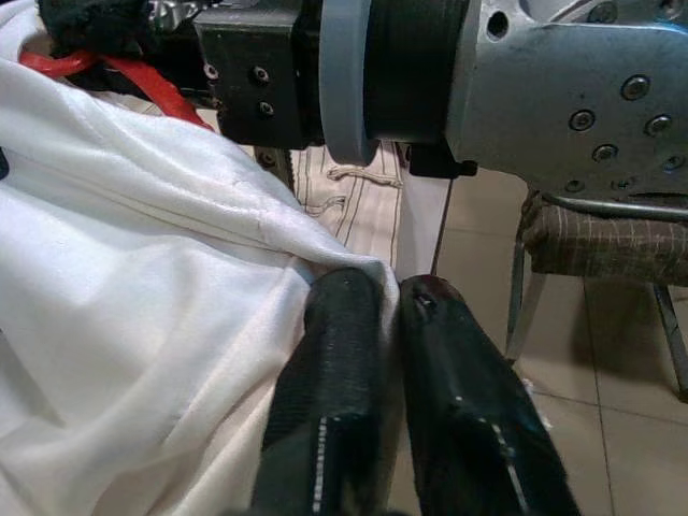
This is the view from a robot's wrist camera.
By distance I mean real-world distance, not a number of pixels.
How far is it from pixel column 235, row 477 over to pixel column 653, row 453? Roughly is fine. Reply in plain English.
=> I get 40 inches.
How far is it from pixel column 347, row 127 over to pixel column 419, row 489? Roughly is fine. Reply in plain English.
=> I get 3 inches.
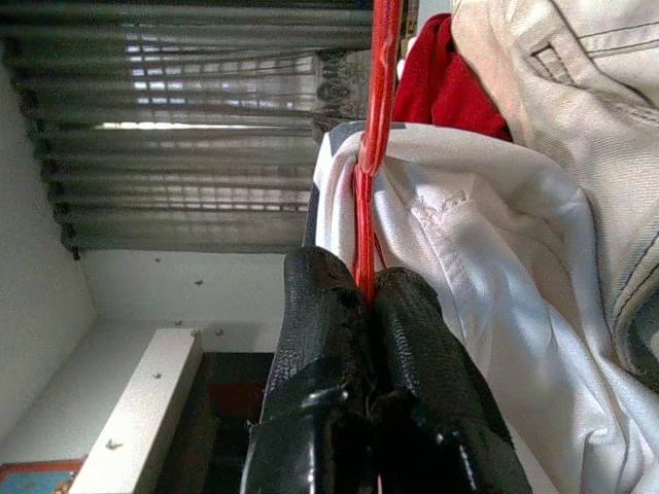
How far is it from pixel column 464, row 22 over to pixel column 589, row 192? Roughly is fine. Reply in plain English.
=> I get 10 inches.
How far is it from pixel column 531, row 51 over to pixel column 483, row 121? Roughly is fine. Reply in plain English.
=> I get 5 inches.
